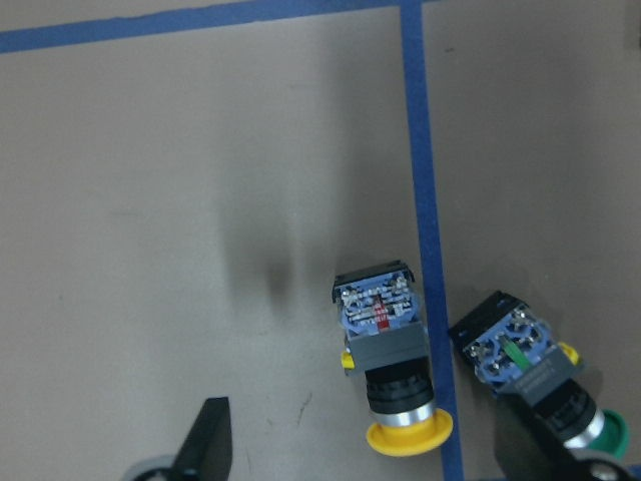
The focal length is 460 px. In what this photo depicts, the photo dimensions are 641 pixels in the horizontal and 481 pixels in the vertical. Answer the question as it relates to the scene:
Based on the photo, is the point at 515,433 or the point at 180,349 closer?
the point at 515,433

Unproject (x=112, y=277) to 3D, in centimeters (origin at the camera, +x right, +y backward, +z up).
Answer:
(-10.2, -22.6, -1.7)

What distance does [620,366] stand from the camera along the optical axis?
0.23 meters

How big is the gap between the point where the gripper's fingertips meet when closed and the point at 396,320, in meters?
0.05

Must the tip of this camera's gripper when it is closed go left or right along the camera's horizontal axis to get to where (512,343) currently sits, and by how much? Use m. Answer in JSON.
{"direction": "right", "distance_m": 0.068}

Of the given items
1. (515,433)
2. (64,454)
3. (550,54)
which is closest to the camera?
(515,433)

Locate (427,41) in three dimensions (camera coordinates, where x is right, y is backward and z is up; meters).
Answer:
(0.048, -0.214, 0.093)

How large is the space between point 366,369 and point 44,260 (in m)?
0.16

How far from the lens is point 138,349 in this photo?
229 millimetres

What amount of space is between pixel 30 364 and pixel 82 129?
4.67 inches

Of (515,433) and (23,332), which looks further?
(23,332)

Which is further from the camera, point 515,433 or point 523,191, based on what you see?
point 523,191

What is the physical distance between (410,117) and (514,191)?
0.198 ft

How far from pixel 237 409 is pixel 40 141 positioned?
161 mm

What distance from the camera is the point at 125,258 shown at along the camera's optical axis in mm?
225

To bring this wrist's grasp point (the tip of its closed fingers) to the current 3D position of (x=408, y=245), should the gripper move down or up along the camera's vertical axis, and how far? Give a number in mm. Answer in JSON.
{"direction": "up", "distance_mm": 56}

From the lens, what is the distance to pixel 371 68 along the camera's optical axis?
8.49 inches

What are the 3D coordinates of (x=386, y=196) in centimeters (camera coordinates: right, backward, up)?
(3.0, -22.1, 2.2)

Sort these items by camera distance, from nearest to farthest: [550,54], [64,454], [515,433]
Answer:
[515,433] → [550,54] → [64,454]

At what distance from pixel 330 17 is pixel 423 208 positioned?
0.10 meters

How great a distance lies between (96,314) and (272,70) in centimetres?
14.5

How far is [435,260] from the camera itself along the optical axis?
223 mm

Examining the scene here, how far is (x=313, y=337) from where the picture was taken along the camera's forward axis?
228mm

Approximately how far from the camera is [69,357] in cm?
23.0

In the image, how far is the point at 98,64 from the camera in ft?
0.71

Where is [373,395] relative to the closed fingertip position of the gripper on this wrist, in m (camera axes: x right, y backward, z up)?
(0.009, -0.044, -0.010)

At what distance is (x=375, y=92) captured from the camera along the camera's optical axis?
21.6 centimetres
